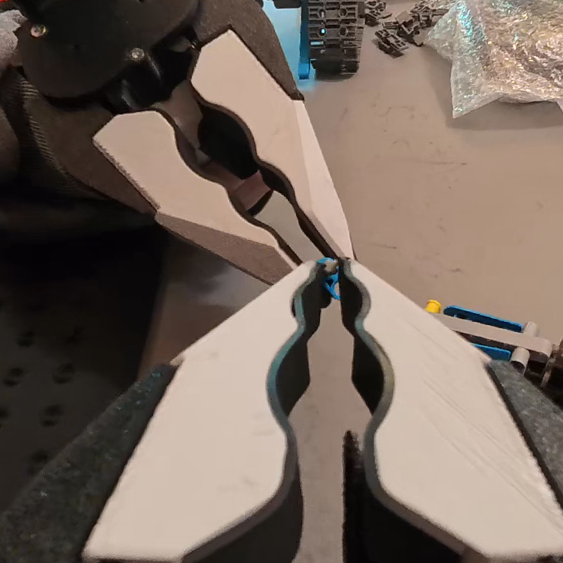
Operator: What's the distance to the point at (532, 309) from the camera position? Give it in m.
Robot: 0.256
Operator: Does the table at (486, 209) lie beyond 0.7 m of the camera? True or false?
Robot: False.
Operator: Say how far the table at (486, 209) is from the point at (29, 543). Give it in m.
Robot: 0.303
Operator: How far back from the lens is the point at (138, 326)? Give it in m.
Robot: 0.273
Operator: Tell me how far it is between the point at (479, 493) and the point at (138, 326). Give it in m.
Robot: 0.229
